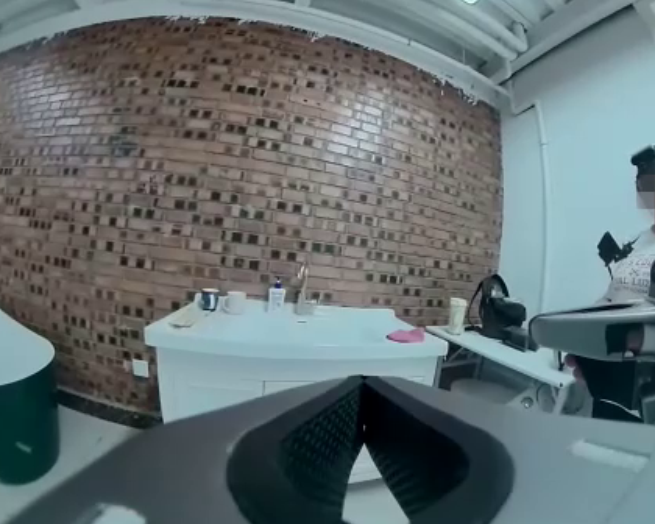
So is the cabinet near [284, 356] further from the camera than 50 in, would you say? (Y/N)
N

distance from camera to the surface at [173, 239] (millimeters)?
1071

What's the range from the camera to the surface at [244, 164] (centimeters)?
112.8

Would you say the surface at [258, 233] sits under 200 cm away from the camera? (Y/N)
Y

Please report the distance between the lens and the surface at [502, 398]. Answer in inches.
37.7

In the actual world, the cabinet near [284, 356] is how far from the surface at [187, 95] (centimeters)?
137.6

